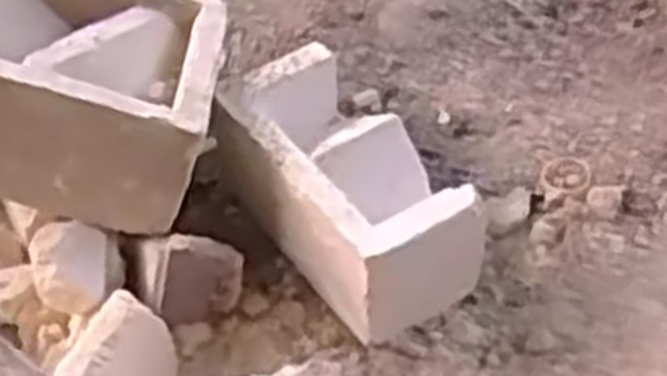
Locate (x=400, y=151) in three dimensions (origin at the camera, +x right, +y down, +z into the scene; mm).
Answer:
(47, -26, 839)

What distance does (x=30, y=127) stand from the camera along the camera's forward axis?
0.78 m

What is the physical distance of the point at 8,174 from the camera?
80.9 centimetres

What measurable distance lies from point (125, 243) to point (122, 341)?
0.12m

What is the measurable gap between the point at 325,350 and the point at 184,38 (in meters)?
0.26

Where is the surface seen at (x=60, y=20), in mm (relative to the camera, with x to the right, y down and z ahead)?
(-205, -126, 903)

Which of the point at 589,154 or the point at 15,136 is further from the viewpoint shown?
the point at 589,154

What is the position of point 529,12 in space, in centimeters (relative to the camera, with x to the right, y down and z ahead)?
(17.4, -15.6, 105.6)

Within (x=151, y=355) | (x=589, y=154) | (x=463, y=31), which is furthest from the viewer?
(x=463, y=31)

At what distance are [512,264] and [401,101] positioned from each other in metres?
0.18

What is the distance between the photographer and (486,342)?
832 mm

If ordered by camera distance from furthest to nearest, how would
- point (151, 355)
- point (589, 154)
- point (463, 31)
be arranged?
point (463, 31) → point (589, 154) → point (151, 355)

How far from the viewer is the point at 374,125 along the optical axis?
844 millimetres

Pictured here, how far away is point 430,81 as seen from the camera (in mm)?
984

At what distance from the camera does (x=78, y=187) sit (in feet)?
2.68

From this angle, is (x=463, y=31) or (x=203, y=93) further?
(x=463, y=31)

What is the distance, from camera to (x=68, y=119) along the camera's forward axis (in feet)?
2.56

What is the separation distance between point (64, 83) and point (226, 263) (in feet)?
0.54

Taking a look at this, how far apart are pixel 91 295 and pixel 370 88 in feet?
0.96

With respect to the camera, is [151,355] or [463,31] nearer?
[151,355]

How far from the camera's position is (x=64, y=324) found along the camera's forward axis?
0.82m

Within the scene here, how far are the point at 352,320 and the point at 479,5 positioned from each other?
1.164 feet

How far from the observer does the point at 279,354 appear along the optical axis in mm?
848
